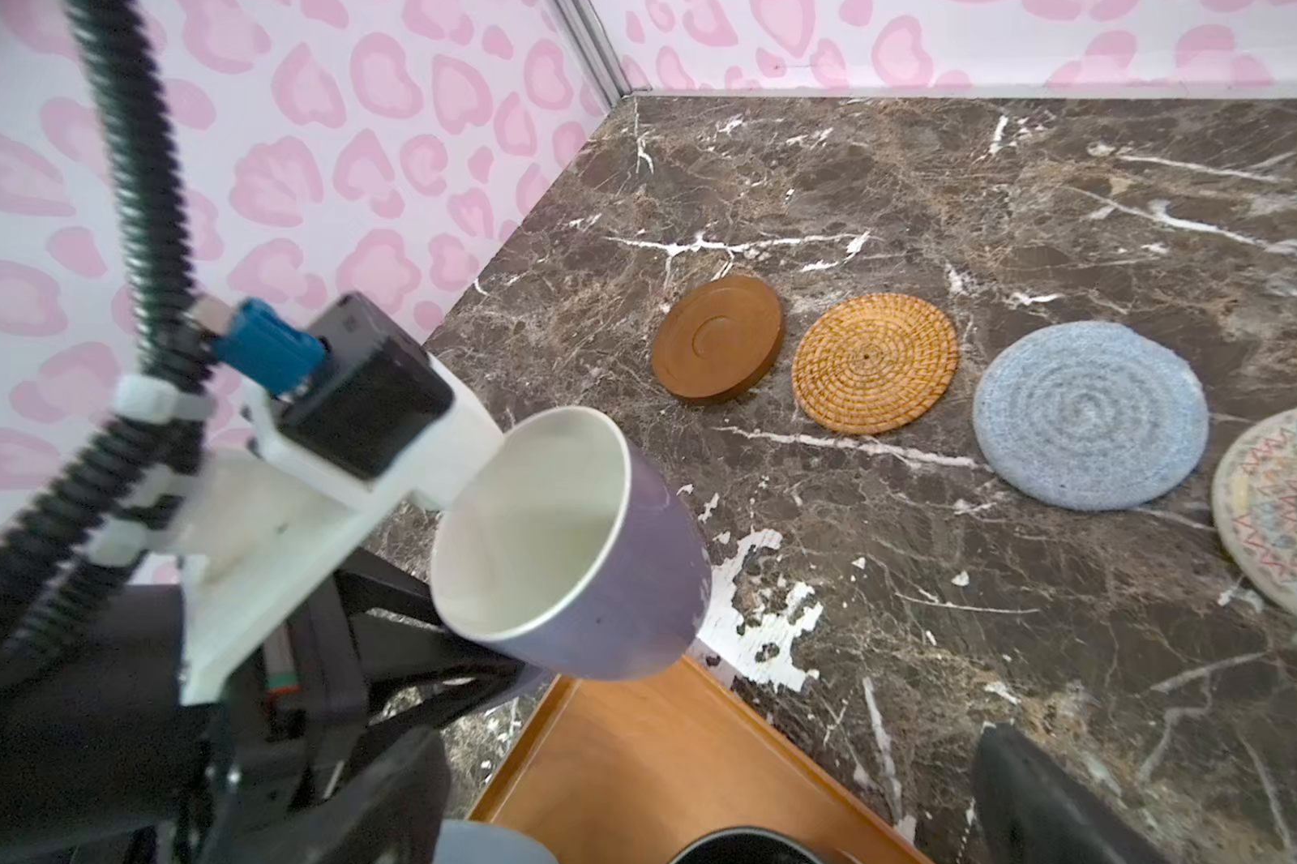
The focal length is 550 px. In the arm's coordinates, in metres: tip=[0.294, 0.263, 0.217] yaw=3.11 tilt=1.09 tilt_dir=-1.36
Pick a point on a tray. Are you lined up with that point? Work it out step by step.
Tray: at (673, 767)
Going straight down, the gripper lands at: (883, 794)
Error right in the image ≈ -0.109 m
Error up in the image ≈ 0.015 m
Image right, in the arm's axes = (cos(yaw), sin(yaw)) = (cos(3.11), sin(3.11)) = (-1.000, 0.032)
Image up, in the arm's axes = (-sin(yaw), cos(yaw)) = (-0.032, -1.000)
Move = error right × image right + error up × image up = -0.109 × (-1.000, 0.032) + 0.015 × (-0.032, -1.000) = (0.109, -0.018) m
Goal = tip + move = (0.294, 0.263) + (0.109, -0.018) = (0.403, 0.245) m
Distance to move = √(0.109² + (-0.018)²) = 0.110 m
Lined up (within 0.02 m)? 0.110 ≥ 0.02, so no
